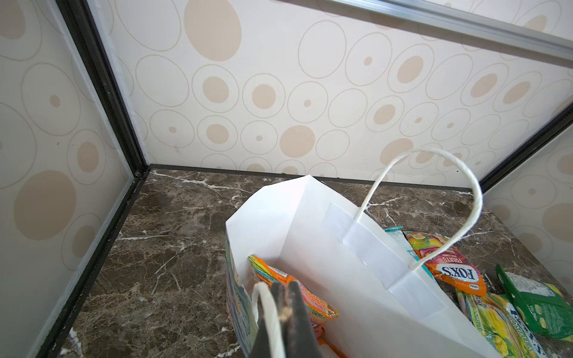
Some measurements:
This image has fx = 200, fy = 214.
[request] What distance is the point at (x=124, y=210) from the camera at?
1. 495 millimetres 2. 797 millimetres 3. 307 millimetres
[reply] 1
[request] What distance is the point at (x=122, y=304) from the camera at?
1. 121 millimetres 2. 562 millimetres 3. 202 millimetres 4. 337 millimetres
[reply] 4
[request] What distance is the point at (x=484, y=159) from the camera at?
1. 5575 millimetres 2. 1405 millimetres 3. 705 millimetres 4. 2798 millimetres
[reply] 3
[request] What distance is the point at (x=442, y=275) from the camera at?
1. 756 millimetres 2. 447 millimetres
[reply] 2
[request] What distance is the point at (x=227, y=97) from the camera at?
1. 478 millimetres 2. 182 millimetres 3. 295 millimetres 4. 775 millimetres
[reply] 1
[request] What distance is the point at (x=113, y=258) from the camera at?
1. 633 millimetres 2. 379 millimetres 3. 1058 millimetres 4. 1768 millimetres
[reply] 2
